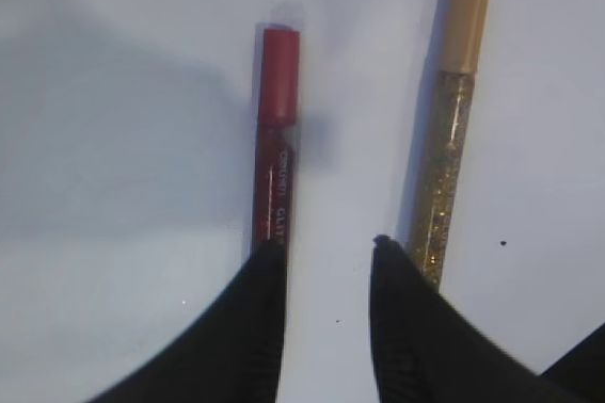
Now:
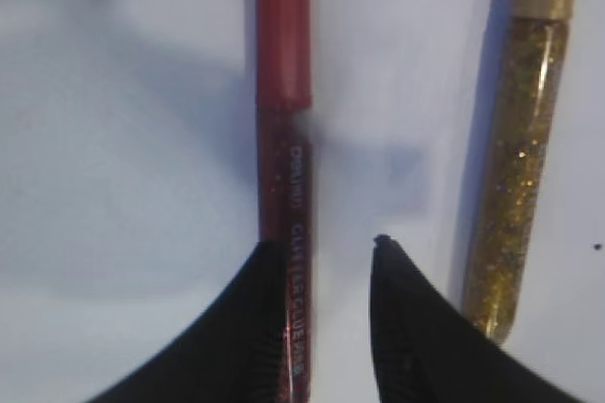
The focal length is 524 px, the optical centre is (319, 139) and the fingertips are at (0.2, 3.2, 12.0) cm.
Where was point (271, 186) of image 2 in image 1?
[264, 178]
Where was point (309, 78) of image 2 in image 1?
[296, 105]
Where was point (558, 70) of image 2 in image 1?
[467, 109]
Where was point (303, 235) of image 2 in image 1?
[285, 217]
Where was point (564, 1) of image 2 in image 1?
[470, 61]
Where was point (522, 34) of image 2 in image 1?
[443, 82]
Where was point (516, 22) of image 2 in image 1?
[441, 74]
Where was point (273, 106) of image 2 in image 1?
[269, 122]
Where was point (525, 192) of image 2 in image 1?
[445, 193]
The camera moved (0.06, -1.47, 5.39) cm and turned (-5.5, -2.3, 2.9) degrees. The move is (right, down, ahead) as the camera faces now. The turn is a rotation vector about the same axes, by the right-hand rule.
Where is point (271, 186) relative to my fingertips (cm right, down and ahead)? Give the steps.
In image 1: (264, 178)
Lens distortion: small
With the camera's turn undone = (264, 178) rotated by (5.5, 2.3, -2.9) degrees = (286, 130)
Shift in y = 130 - 186 = -56 px
Pixels from centre = 130 - 139 = -9 px
Depth = (focal length * move down - pixels from centre * move ahead) / shift = (524 * (-1.47) - (-9) * 5.39) / (-56) = (-770.28 - (-48.51)) / (-56) = -721.77 / (-56) = 12.9 cm
Right of the camera = (x - centre x) * depth / focal length = (271 - 319) * 12.9 / 524 = -1.2 cm
Down from the camera = (y - centre y) * depth / focal length = (186 - 139) * 12.9 / 524 = 1.2 cm
From the fingertips = (right, down, depth) - fingertips = (-1.2, 1.2, 12.9) - (0.2, 3.2, 12.0) = (-1.4, -2.0, 0.9) cm
Is that point where the fingertips would close? no
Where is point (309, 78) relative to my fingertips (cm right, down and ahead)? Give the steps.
In image 1: (296, 105)
Lens distortion: small
With the camera's turn undone = (296, 105) rotated by (5.5, 2.3, -2.9) degrees = (314, 55)
Shift in y = 55 - 78 = -23 px
Pixels from centre = 55 - 139 = -84 px
Depth = (focal length * move down - pixels from centre * move ahead) / shift = (524 * (-1.47) - (-84) * 5.39) / (-23) = (-770.28 - (-452.76)) / (-23) = -317.52 / (-23) = 13.8 cm
Right of the camera = (x - centre x) * depth / focal length = (309 - 319) * 13.8 / 524 = -0.3 cm
Down from the camera = (y - centre y) * depth / focal length = (78 - 139) * 13.8 / 524 = -1.6 cm
From the fingertips = (right, down, depth) - fingertips = (-0.3, -1.6, 13.8) - (0.2, 3.2, 12.0) = (-0.5, -4.8, 1.8) cm
Is that point where the fingertips would close? no
